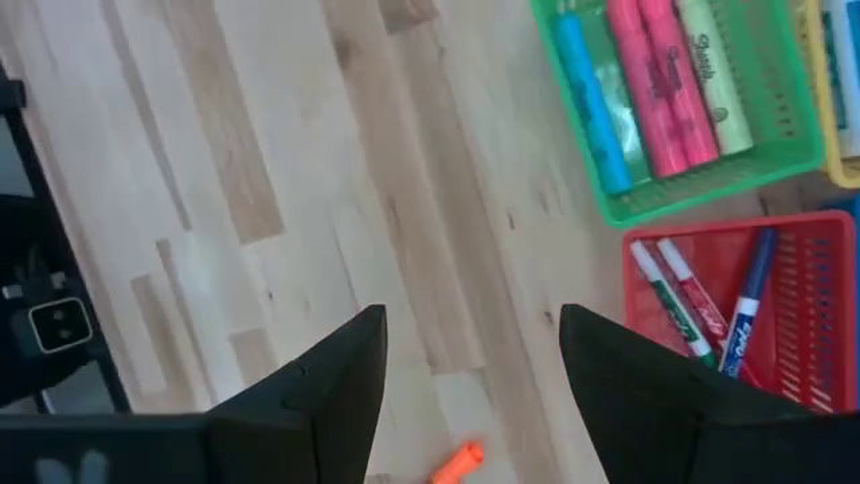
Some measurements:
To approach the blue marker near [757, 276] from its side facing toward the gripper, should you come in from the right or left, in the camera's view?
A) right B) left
B)
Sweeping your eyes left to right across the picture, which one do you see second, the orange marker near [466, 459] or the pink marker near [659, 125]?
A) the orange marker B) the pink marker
B)
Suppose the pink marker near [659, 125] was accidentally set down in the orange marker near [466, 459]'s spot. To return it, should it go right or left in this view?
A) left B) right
B)
